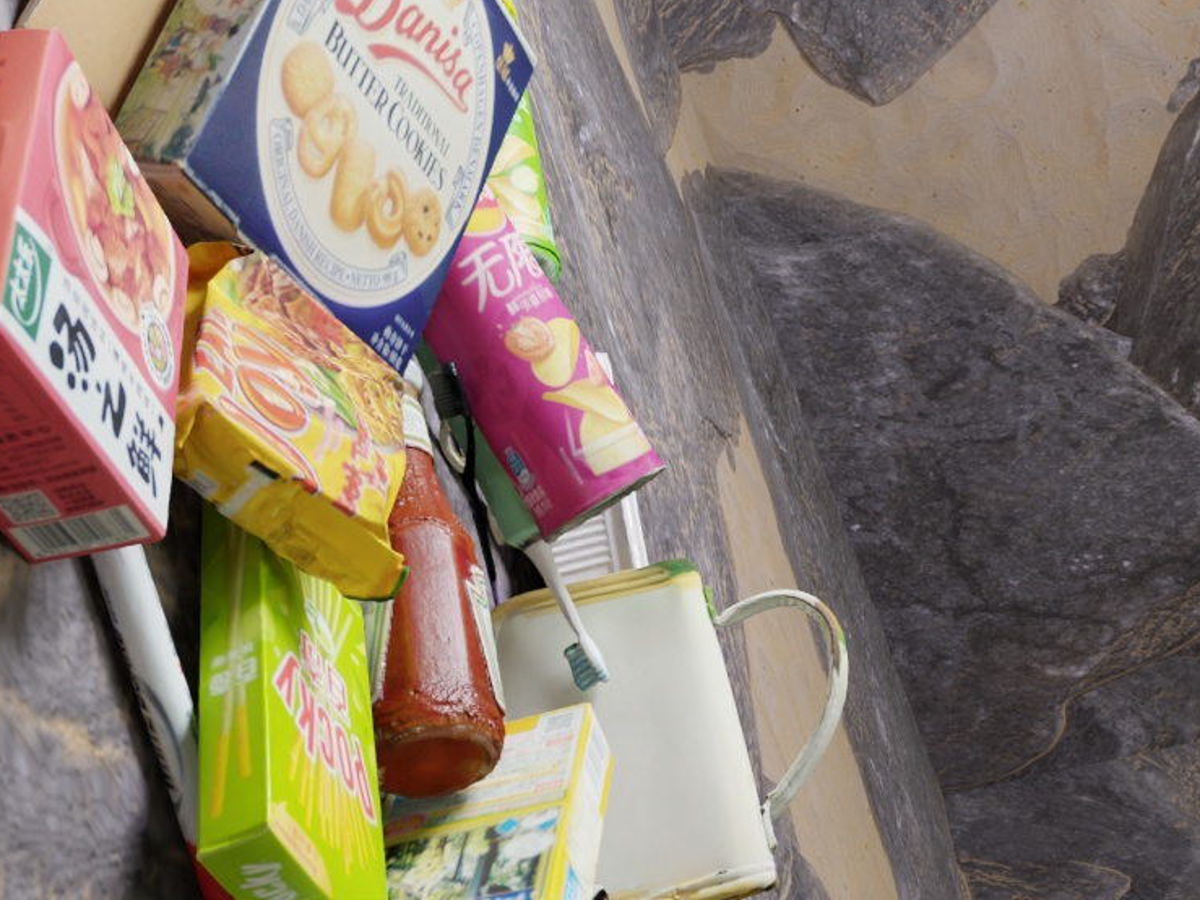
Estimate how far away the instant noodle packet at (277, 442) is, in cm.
52.4
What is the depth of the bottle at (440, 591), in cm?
63.0
